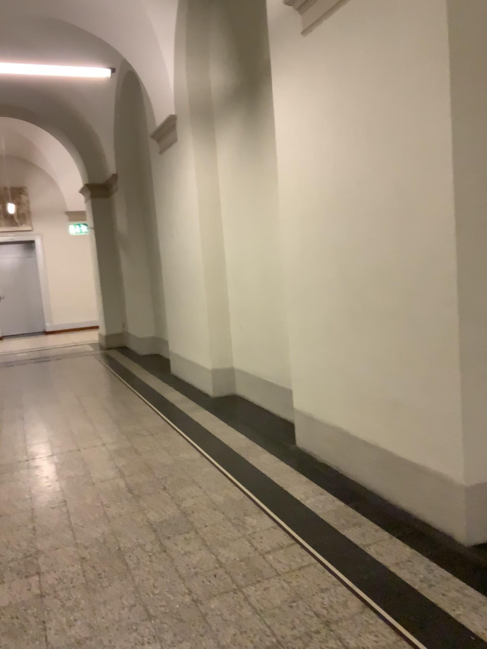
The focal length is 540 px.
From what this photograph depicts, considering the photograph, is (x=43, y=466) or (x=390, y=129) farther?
(x=43, y=466)

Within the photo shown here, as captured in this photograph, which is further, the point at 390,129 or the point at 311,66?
the point at 311,66

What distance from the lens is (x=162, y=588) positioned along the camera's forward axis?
7.88 feet

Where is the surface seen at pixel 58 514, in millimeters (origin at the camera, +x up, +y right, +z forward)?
(-1172, -1093, 3211)

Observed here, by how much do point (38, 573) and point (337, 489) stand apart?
5.58ft

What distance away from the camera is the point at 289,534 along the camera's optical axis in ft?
9.10

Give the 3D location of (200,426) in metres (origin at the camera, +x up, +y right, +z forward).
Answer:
(-0.95, -0.37, 4.73)

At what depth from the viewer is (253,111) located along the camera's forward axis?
4652 mm

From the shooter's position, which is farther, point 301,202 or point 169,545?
point 301,202

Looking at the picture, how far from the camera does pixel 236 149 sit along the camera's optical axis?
490 centimetres

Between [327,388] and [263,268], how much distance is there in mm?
1691

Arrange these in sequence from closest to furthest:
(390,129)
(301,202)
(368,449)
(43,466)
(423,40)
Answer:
1. (423,40)
2. (390,129)
3. (368,449)
4. (301,202)
5. (43,466)

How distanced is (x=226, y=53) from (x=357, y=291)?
286 cm

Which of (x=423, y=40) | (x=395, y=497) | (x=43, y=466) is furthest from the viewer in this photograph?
(x=43, y=466)

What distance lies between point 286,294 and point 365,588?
2.20 m

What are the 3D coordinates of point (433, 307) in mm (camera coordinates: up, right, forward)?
(51, 919, 2596)

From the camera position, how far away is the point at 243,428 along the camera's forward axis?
459 centimetres

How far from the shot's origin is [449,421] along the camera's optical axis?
2572mm

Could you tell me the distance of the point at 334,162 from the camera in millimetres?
3230

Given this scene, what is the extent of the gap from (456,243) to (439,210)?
18 cm

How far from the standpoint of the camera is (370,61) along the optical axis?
2.84m

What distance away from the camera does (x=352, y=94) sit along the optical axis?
300 cm

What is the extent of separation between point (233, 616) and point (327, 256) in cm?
210
